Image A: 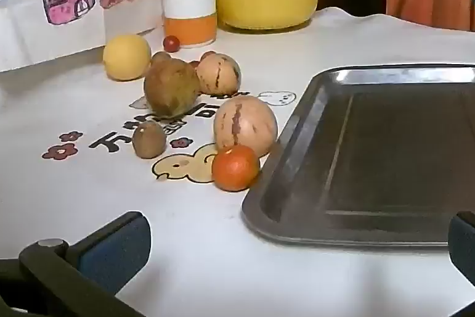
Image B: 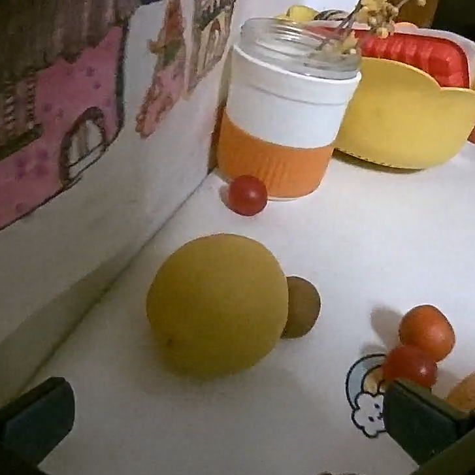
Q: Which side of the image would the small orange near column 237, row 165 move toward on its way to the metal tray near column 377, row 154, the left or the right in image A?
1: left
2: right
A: 2
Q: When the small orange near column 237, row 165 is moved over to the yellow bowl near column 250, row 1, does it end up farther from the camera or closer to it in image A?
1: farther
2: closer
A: 1
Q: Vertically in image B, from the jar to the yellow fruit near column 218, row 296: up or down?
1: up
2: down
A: 2
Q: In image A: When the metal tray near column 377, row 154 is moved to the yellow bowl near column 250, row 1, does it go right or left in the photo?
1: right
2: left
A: 2
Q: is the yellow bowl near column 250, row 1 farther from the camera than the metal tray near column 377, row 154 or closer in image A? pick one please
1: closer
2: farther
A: 2
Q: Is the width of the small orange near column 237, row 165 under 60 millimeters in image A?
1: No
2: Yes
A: 2
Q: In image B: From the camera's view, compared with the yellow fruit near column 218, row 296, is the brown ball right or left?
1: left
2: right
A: 2
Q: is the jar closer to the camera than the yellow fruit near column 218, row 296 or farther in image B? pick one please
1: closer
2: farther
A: 2
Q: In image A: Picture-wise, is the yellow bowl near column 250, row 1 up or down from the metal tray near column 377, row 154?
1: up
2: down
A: 1
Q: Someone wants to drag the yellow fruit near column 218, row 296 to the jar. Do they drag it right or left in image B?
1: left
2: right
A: 2
